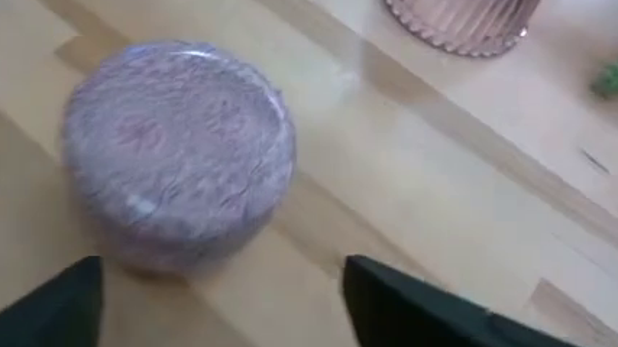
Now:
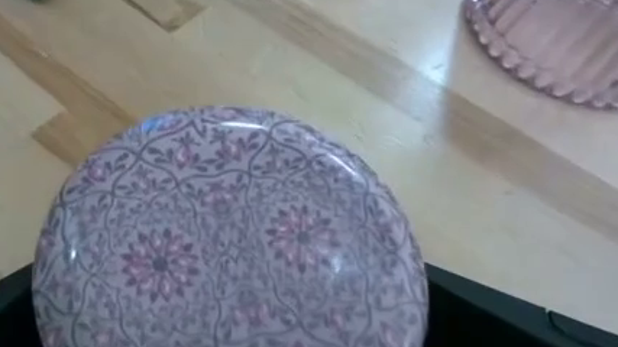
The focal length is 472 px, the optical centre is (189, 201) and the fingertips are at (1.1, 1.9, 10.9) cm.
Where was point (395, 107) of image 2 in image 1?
[323, 48]
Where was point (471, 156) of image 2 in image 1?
[375, 87]
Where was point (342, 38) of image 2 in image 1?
out of view
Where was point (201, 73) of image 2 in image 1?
[181, 13]
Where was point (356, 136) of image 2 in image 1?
[292, 67]
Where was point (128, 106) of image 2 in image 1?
[126, 34]
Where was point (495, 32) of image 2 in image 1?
out of view
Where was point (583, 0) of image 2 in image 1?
out of view
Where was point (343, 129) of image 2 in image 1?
[282, 61]
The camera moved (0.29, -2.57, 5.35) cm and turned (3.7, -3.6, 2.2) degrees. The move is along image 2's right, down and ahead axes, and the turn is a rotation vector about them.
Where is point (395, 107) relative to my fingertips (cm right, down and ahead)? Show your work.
Match in image 1: (323, 48)
Lens distortion: small
Corrected for the turn = (323, 48) rotated by (-3.7, 3.6, -2.2) degrees = (347, 73)
Parallax in x = 347 - 395 = -48 px
Pixels from centre = 347 - 189 = 158 px
Depth = (focal length × move right - pixels from centre × move ahead) / parallax = (472 × 0.29 - 158 × 5.35) / (-48) = (136.88 - 845.3) / (-48) = -708.42 / (-48) = 14.8 cm
Right of the camera = (x - centre x) × depth / focal length = (395 - 189) × 14.8 / 472 = 6.5 cm
Down from the camera = (y - centre y) × depth / focal length = (107 - 201) × 14.8 / 472 = -2.9 cm
From the fingertips = (right, down, depth) - fingertips = (6.5, -2.9, 14.8) - (1.1, 1.9, 10.9) = (5.4, -4.8, 3.9) cm
Would closing now pinch that exact spot? no
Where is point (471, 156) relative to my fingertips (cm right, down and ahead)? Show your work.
Match in image 1: (375, 87)
Lens distortion: small
Corrected for the turn = (375, 87) rotated by (-3.7, 3.6, -2.2) degrees = (403, 109)
Parallax in x = 403 - 471 = -68 px
Pixels from centre = 403 - 189 = 214 px
Depth = (focal length × move right - pixels from centre × move ahead) / parallax = (472 × 0.29 - 214 × 5.35) / (-68) = (136.88 - 1144.9) / (-68) = -1008.02 / (-68) = 14.8 cm
Right of the camera = (x - centre x) × depth / focal length = (471 - 189) × 14.8 / 472 = 8.8 cm
Down from the camera = (y - centre y) × depth / focal length = (156 - 201) × 14.8 / 472 = -1.4 cm
From the fingertips = (right, down, depth) - fingertips = (8.8, -1.4, 14.8) - (1.1, 1.9, 10.9) = (7.7, -3.3, 3.9) cm
Would closing now pinch that exact spot? no
